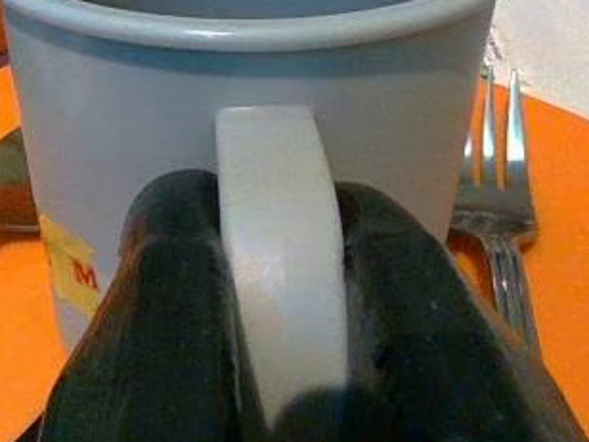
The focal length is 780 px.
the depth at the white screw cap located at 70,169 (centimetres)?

There isn't a white screw cap in this view.

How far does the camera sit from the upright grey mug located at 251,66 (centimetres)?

Roughly 9.6 centimeters.

